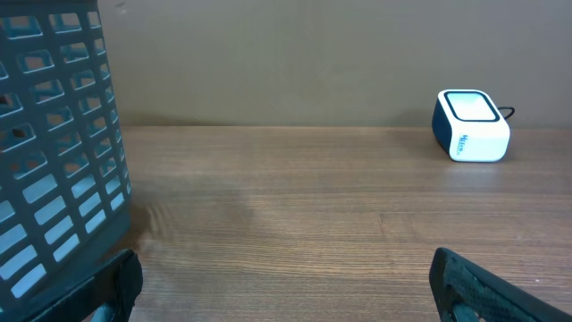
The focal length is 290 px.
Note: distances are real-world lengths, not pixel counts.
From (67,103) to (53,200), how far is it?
0.084m

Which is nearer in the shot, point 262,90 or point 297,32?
point 297,32

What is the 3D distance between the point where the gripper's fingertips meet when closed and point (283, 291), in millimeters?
207

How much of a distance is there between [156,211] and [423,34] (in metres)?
0.542

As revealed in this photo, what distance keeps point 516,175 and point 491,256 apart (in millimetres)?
201

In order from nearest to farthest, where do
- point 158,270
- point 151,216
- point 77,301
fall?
1. point 77,301
2. point 158,270
3. point 151,216

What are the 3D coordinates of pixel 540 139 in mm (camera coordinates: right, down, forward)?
(478, -42, 539)

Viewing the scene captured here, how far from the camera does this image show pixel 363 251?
0.321 meters

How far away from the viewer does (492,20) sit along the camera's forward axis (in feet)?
1.675

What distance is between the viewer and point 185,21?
0.553 meters

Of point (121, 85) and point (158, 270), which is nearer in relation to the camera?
point (158, 270)

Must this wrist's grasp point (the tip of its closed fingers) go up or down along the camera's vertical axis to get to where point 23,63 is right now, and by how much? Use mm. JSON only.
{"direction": "up", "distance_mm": 107}

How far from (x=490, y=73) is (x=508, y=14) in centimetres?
10.2

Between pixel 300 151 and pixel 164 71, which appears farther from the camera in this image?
pixel 164 71

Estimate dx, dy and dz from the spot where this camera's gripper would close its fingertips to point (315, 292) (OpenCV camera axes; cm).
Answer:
(3.0, 9.2, 18.3)

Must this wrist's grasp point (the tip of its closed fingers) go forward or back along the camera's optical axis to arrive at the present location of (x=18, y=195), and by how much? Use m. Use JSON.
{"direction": "forward", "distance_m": 0.117}

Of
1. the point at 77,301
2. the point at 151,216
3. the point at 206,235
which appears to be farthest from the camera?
the point at 151,216

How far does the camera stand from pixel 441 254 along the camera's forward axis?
0.295 ft

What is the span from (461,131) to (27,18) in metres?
0.533

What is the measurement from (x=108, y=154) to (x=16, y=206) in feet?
0.329

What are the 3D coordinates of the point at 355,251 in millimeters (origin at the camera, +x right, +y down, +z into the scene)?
(76, 99, 321)

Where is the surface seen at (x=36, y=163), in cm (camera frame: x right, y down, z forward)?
(-20.0, 0.1, 23.0)

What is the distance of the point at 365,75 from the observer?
577 mm

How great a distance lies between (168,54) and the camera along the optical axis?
0.587m

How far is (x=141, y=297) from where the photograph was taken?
27.8 centimetres

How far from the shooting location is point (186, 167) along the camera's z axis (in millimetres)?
488

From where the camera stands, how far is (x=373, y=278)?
0.953 feet
